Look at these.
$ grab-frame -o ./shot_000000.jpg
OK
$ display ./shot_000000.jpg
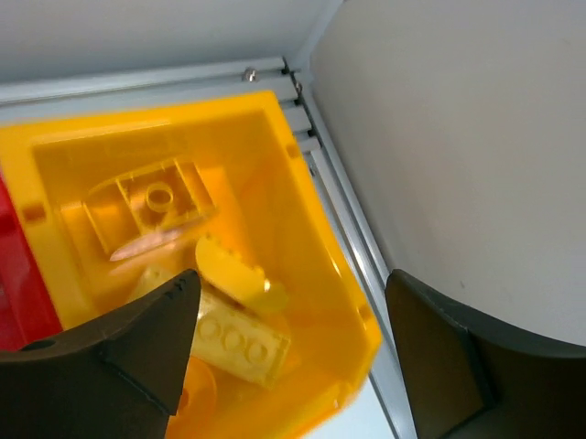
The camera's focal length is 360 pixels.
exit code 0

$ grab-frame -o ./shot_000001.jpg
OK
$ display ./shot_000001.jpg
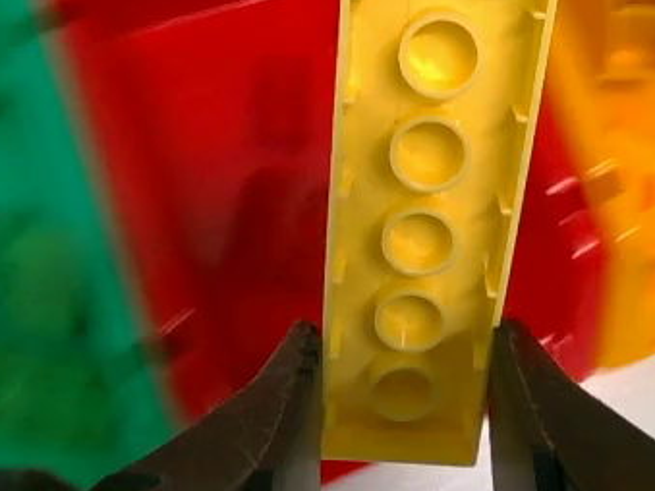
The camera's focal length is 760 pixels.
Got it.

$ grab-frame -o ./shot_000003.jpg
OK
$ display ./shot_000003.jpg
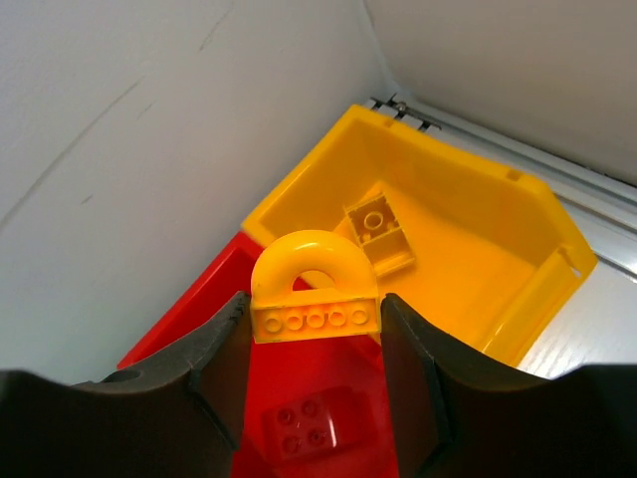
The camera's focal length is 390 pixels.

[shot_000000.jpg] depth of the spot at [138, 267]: 201 millimeters.
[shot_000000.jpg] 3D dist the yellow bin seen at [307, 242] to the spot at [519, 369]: 139 millimeters.
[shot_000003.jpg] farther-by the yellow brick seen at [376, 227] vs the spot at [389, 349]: 139 millimeters.
